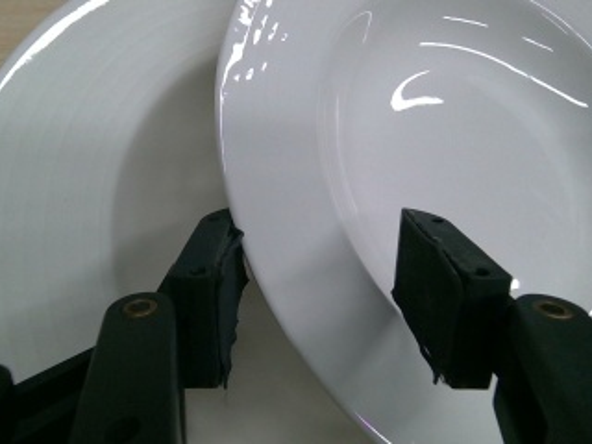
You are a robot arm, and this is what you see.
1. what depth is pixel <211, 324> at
The depth is 70 millimetres.
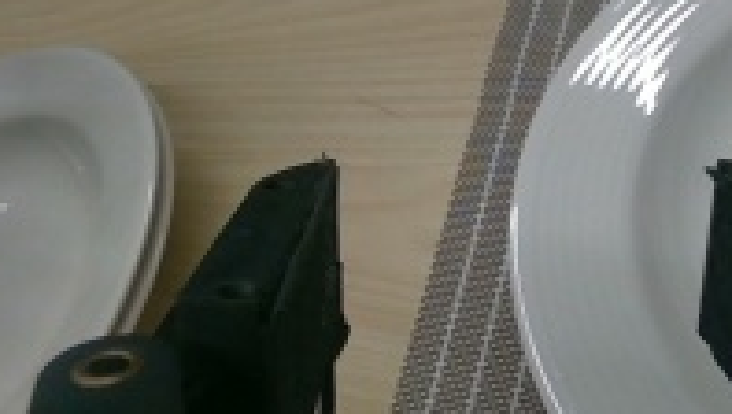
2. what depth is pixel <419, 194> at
The depth is 274 millimetres.
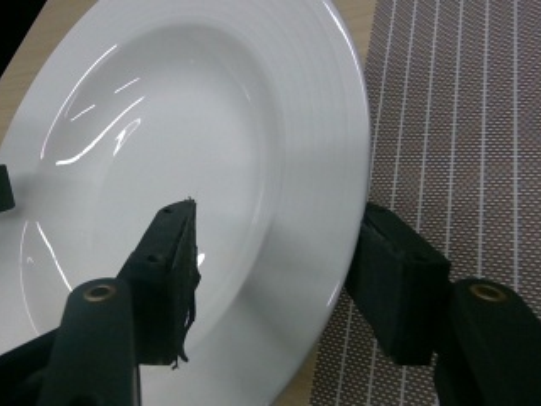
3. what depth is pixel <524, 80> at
The depth is 194 millimetres.
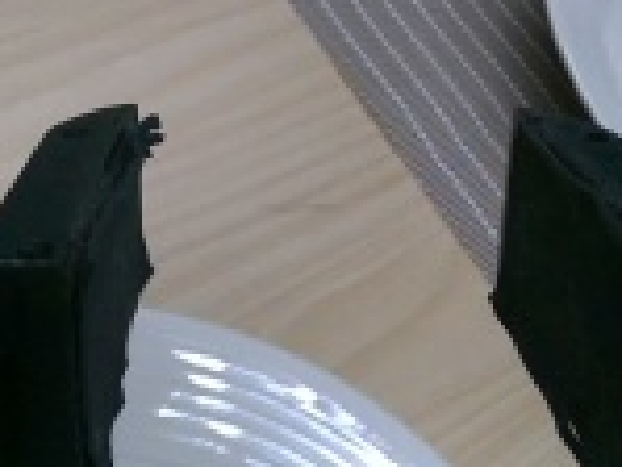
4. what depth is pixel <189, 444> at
The depth is 183 millimetres.
